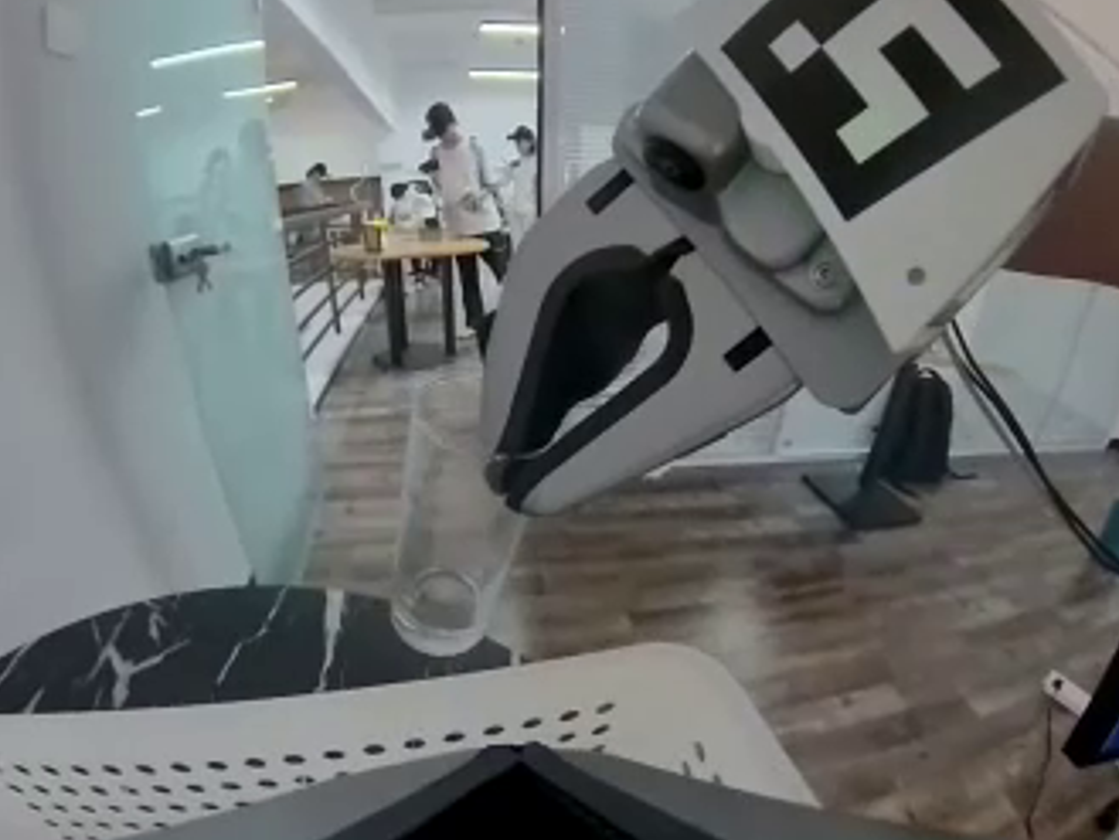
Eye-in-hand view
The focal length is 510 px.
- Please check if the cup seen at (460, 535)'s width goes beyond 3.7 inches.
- No
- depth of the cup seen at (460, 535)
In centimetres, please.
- Roughly 19.3 centimetres from the viewpoint.
